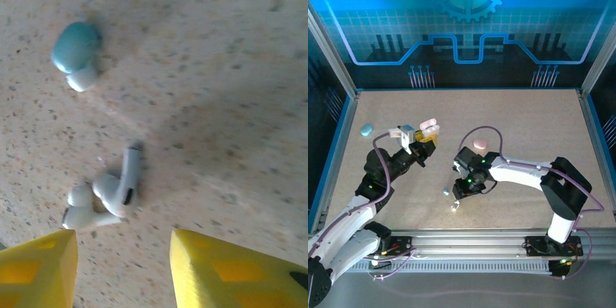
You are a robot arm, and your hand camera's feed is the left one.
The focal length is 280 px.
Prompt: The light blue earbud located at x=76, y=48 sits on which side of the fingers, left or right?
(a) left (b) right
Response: a

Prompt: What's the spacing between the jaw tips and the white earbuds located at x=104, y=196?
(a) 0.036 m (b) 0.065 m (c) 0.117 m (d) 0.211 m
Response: a

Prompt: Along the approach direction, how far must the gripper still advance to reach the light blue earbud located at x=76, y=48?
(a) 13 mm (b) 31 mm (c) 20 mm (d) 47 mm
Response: d

